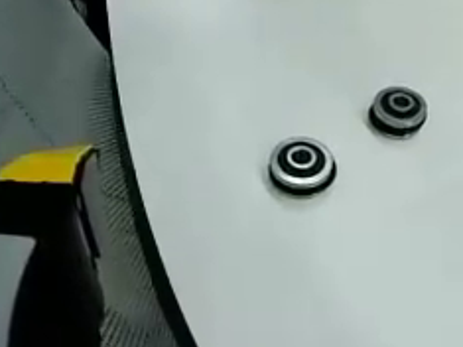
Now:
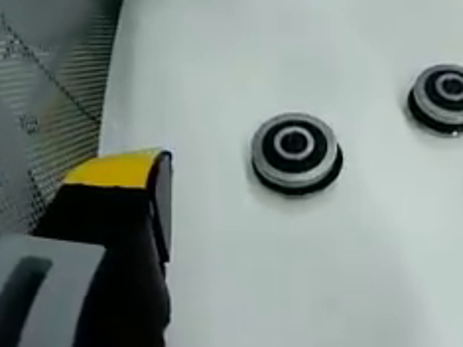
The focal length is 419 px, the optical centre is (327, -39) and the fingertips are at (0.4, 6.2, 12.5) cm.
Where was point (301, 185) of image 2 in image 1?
[309, 187]
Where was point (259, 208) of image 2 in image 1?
[278, 208]
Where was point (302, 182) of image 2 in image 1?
[310, 184]
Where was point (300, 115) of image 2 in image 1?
[301, 138]
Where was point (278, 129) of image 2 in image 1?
[288, 148]
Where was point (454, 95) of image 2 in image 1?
[403, 108]
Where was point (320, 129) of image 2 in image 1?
[317, 146]
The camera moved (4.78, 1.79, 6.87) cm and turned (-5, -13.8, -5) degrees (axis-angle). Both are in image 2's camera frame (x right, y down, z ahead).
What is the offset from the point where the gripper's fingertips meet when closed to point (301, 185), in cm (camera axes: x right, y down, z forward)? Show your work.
Match in image 1: (309, 187)
Lens distortion: noticeable, but triangulation still works here
Corrected for the turn = (309, 187) rotated by (5, 13.8, 5) degrees = (392, 146)
Disparity in x = 392 - 301 = 91 px
Pixels from centre = 392 - 327 = 65 px
Depth = (focal length × move right - pixels from centre × move ahead) / disparity = (419 × 4.78 - 65 × 6.87) / 91 = (2002.82 - 446.55) / 91 = 1556.27 / 91 = 17.1 cm
Right of the camera ≈ -1.2 cm
Down from the camera ≈ 10.3 cm
From the fingertips = (right, down, depth) - fingertips = (-1.2, 10.3, 17.1) - (0.4, 6.2, 12.5) = (-1.6, 4.1, 4.6) cm
Would the fingertips close on that exact spot? no
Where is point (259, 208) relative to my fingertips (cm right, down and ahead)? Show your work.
Match in image 1: (278, 208)
Lens distortion: noticeable, but triangulation still works here
Corrected for the turn = (278, 208) rotated by (5, 13.8, 5) degrees = (360, 159)
Disparity in x = 360 - 259 = 101 px
Pixels from centre = 360 - 327 = 33 px
Depth = (focal length × move right - pixels from centre × move ahead) / disparity = (419 × 4.78 - 33 × 6.87) / 101 = (2002.82 - 226.71) / 101 = 1776.11 / 101 = 17.6 cm
Right of the camera ≈ -3.3 cm
Down from the camera ≈ 12.0 cm
From the fingertips = (right, down, depth) - fingertips = (-3.3, 12.0, 17.6) - (0.4, 6.2, 12.5) = (-3.7, 5.8, 5.1) cm
Would the fingertips close on that exact spot? no
